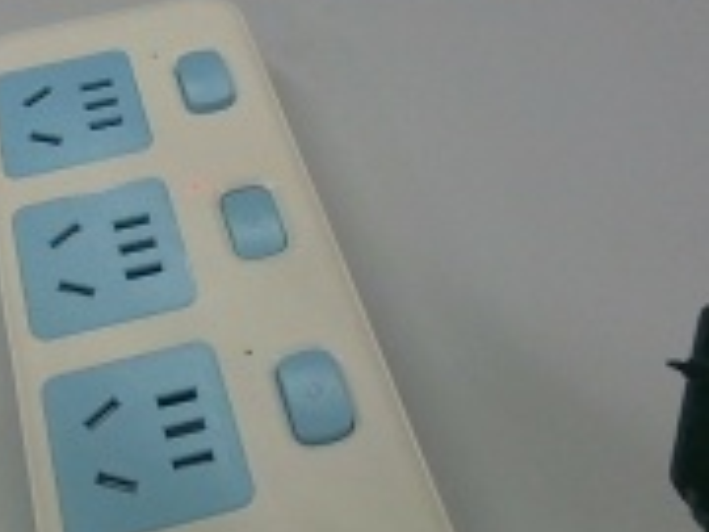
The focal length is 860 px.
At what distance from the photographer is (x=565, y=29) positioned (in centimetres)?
26.6

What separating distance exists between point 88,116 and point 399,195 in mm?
82

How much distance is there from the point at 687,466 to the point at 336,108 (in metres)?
0.16

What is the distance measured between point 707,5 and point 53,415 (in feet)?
0.74

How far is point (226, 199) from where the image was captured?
183 mm

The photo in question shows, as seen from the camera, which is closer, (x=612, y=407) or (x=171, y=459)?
(x=171, y=459)

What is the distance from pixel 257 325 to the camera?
168mm

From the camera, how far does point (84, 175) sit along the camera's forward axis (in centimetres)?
18.4

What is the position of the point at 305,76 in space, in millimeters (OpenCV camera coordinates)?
(-15, -54, 246)

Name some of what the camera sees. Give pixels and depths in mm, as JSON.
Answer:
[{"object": "power strip", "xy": [198, 388], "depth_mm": 159}]

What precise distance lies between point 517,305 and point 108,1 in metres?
0.15

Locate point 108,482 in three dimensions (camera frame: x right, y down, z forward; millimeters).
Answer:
(-44, 39, 148)

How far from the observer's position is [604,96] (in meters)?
0.25

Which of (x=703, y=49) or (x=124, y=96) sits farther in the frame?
(x=703, y=49)

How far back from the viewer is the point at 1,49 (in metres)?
0.20

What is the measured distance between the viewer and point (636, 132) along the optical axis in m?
0.25

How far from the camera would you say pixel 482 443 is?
7.55 inches

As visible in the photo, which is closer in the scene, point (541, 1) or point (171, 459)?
point (171, 459)
